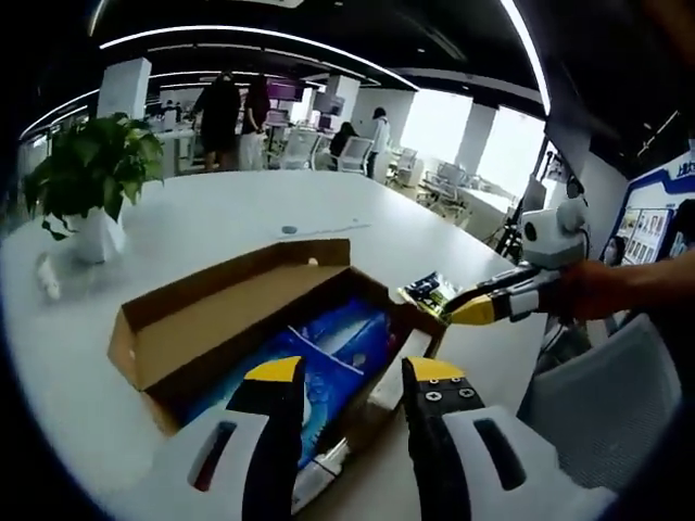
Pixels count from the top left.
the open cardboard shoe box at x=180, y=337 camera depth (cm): 18.1
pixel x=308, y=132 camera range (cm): 234.0
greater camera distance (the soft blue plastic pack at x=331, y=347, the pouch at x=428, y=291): pouch
